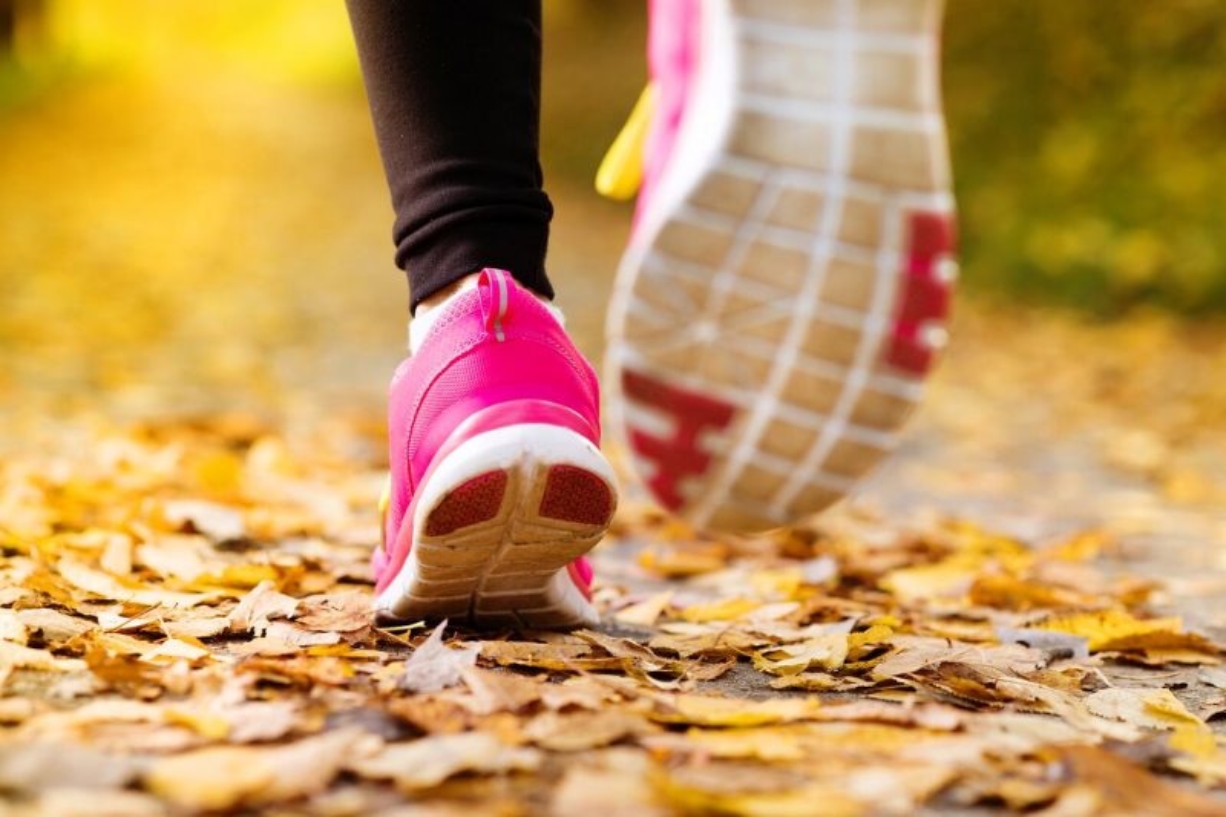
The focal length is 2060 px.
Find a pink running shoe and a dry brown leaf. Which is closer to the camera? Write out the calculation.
Pink running shoe: at (492, 469), depth ≈ 69.4 cm
Dry brown leaf: at (255, 770), depth ≈ 58.9 cm
Comparison: 58.9 < 69.4
Closer: dry brown leaf
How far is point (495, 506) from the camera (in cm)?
70.1
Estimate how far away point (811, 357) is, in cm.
90.0
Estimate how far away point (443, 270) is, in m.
0.739
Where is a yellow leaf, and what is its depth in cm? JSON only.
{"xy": [734, 710], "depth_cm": 67.4}
